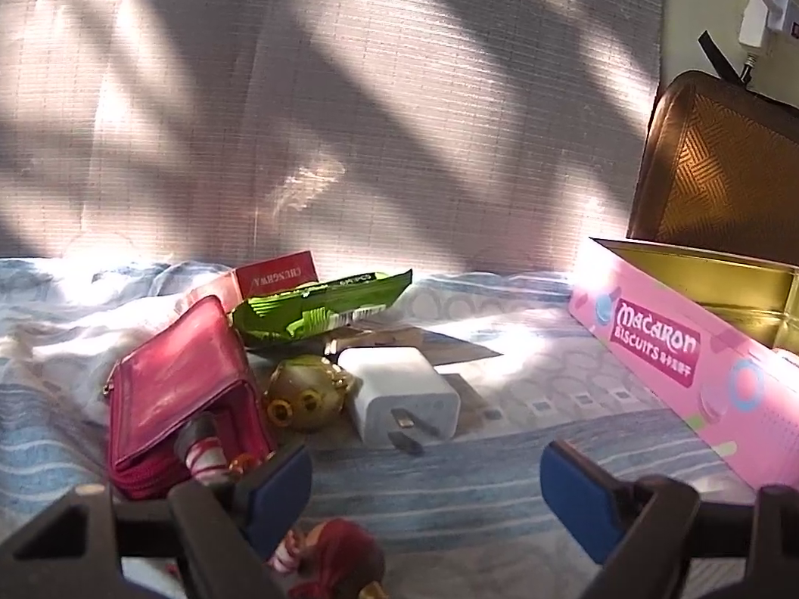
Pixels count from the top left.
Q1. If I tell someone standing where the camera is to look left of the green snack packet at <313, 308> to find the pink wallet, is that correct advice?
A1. Yes.

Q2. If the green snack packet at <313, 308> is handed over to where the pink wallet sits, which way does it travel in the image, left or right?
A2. Left.

